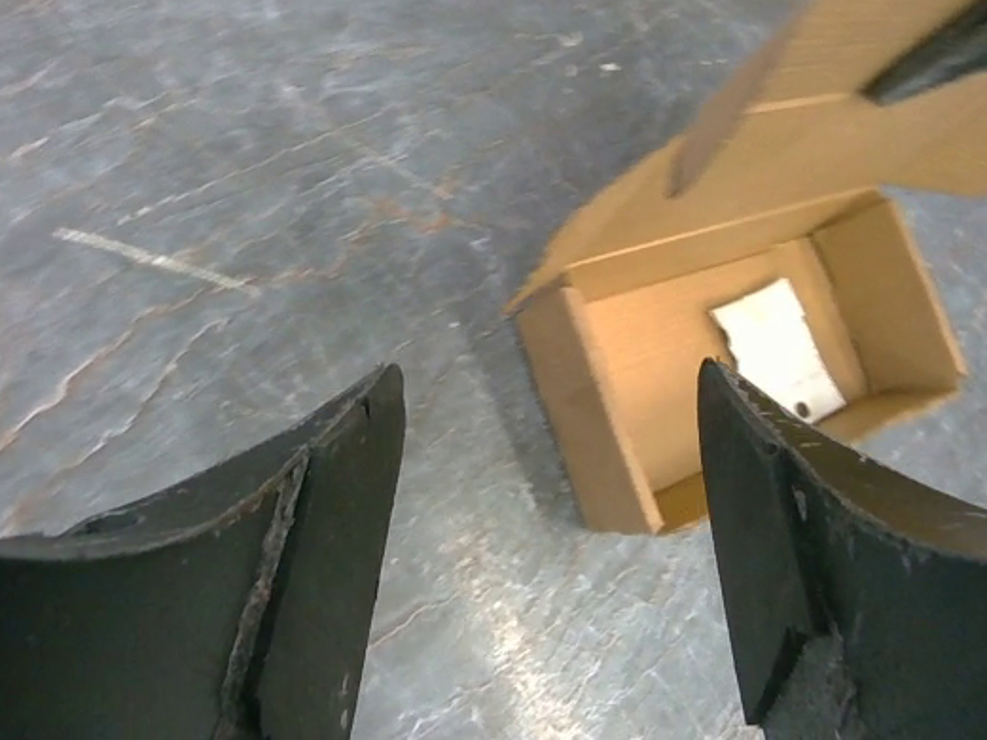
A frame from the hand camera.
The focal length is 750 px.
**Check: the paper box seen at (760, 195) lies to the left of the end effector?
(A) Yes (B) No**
(B)

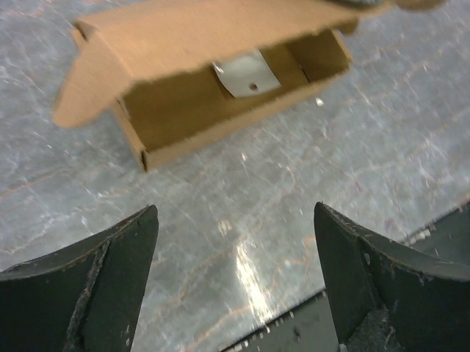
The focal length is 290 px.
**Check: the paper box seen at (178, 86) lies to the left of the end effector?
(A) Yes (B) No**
(A)

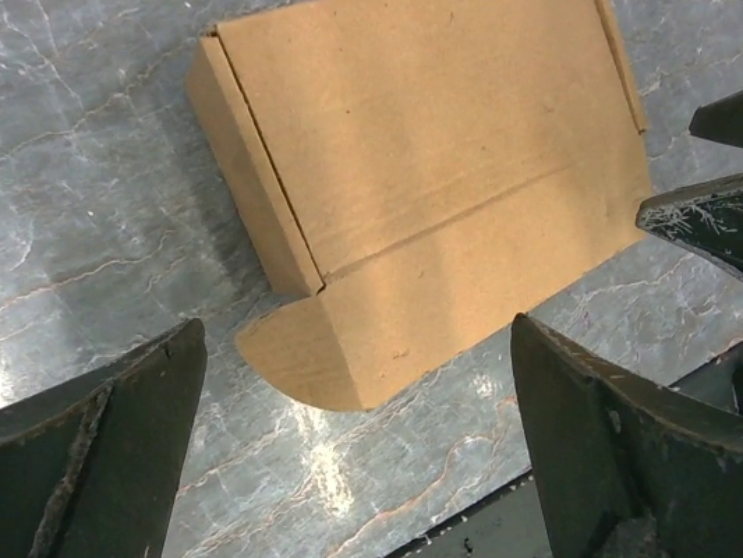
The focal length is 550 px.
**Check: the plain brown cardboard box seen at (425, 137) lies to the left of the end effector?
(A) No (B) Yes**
(A)

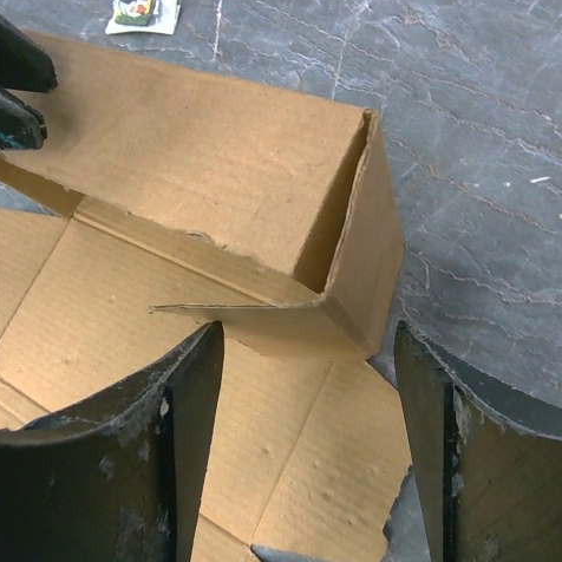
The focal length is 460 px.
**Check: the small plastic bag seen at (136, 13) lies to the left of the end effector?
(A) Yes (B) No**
(A)

